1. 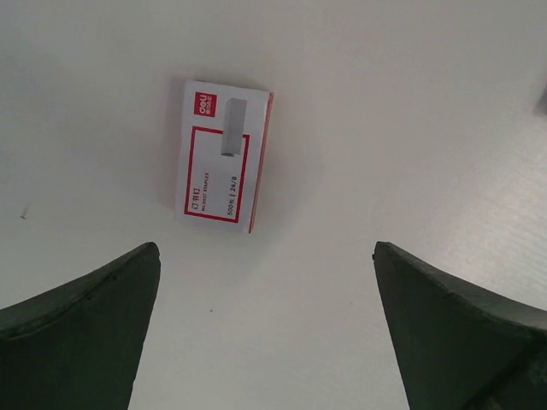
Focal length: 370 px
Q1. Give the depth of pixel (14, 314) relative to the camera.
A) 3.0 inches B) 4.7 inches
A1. A)

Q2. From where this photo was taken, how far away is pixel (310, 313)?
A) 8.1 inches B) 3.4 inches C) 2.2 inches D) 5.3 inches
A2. A)

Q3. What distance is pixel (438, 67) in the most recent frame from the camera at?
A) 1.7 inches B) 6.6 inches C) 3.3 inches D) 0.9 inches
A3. B)

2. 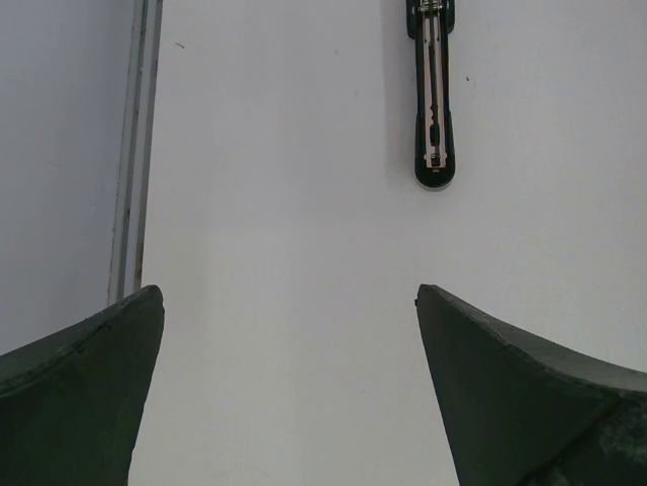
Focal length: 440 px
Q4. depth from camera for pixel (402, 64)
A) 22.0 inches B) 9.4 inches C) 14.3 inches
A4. C)

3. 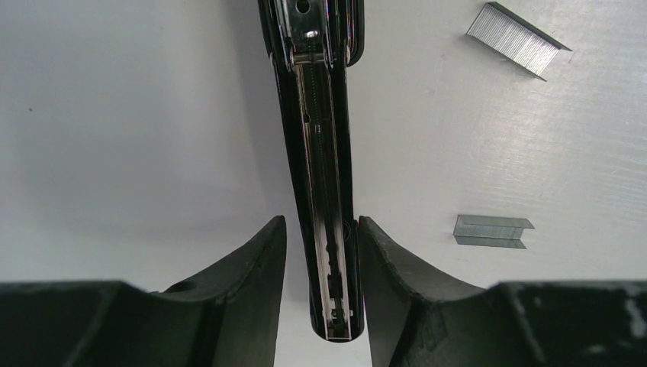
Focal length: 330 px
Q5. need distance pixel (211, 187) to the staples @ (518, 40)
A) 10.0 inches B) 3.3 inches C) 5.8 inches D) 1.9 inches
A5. C)

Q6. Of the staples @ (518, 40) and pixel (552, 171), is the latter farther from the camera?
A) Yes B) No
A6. A)

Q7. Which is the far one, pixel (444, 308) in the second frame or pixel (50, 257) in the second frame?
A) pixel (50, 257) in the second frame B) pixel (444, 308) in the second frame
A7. A)

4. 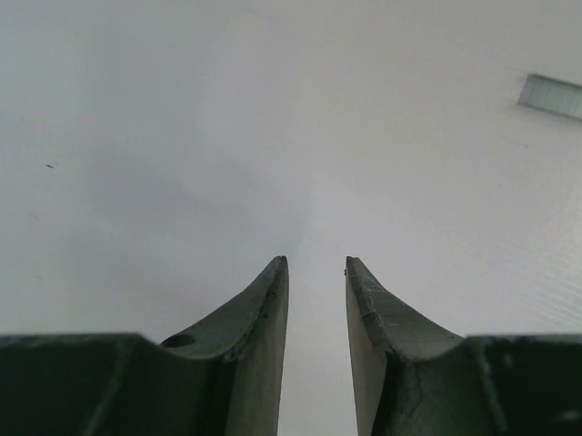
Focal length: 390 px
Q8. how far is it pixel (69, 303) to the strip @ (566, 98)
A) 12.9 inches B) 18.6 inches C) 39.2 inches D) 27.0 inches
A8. A)

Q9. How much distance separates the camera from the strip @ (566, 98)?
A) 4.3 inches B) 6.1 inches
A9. B)

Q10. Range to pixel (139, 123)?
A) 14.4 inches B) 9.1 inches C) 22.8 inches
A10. B)

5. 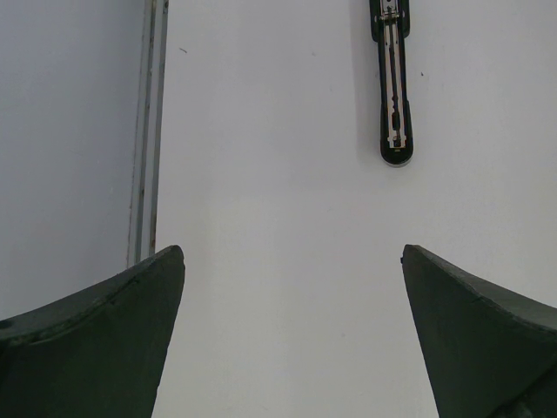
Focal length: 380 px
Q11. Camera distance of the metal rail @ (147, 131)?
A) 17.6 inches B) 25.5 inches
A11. A)

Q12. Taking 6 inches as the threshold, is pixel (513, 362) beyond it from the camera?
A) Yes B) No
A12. B)

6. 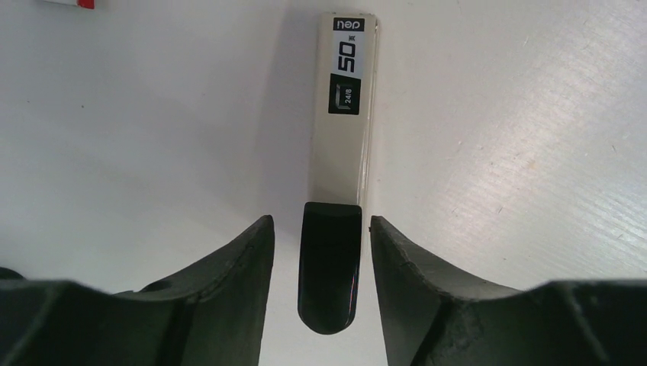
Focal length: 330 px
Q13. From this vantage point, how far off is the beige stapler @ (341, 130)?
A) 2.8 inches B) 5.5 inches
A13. B)

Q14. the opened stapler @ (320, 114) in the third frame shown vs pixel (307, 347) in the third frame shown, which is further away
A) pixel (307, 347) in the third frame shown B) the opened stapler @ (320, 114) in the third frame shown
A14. A)

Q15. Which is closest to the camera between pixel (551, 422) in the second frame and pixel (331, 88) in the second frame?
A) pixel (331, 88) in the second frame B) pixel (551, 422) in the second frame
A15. B)

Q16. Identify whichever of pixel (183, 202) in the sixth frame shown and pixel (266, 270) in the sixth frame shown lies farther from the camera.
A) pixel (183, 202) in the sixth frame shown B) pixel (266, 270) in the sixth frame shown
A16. A)

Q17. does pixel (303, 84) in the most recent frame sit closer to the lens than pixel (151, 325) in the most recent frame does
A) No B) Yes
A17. A)

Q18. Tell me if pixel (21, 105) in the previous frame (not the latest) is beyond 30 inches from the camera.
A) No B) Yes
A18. A)

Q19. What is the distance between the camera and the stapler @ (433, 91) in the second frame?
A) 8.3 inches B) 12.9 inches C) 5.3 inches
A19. B)

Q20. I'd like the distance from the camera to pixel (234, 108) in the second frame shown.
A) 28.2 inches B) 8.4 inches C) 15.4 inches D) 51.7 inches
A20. C)

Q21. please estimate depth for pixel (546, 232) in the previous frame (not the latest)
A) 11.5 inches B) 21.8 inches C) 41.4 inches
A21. A)

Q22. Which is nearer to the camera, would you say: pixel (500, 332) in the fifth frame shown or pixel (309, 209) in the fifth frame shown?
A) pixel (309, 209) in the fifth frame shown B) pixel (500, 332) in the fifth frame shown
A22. B)

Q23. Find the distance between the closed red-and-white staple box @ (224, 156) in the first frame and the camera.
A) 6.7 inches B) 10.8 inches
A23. A)

